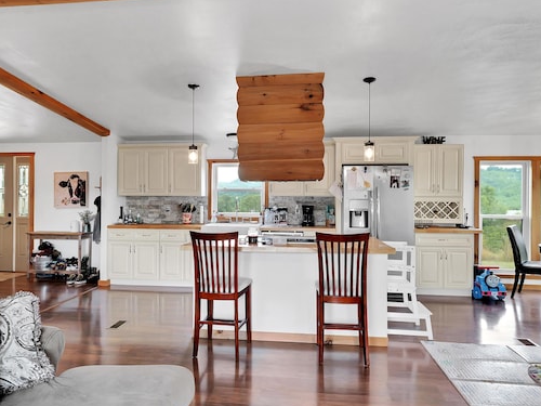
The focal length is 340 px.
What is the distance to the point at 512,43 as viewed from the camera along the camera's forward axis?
2.60 meters

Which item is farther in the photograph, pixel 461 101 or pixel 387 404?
pixel 461 101

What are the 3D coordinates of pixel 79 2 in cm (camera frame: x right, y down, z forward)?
(-117, -123, 201)

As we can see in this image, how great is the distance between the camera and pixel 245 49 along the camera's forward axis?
2.66 m

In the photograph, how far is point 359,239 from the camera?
8.83 ft

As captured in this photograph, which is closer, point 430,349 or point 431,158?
point 430,349

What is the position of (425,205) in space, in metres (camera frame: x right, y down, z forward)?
(2.34, 0.03, 5.29)

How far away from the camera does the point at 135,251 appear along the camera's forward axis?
5.23m

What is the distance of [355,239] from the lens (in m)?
2.68

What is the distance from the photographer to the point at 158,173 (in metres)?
5.52

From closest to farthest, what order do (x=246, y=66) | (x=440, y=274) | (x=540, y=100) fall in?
(x=246, y=66) → (x=540, y=100) → (x=440, y=274)

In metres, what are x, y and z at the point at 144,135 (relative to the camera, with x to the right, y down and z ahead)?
(-2.13, -1.13, 5.65)

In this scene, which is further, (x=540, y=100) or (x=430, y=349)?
(x=540, y=100)

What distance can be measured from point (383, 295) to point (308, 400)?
1289 millimetres

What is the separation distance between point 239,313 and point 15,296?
1951mm

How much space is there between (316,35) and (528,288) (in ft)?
17.0

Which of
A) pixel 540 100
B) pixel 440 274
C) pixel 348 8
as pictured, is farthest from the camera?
pixel 440 274

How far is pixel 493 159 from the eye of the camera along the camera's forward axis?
5.49 meters

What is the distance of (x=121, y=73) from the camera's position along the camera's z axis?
123 inches

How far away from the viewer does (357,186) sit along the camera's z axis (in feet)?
16.0

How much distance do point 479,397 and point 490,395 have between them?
0.09 m

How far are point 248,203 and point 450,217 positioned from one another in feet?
10.4

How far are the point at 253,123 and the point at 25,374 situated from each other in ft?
8.29
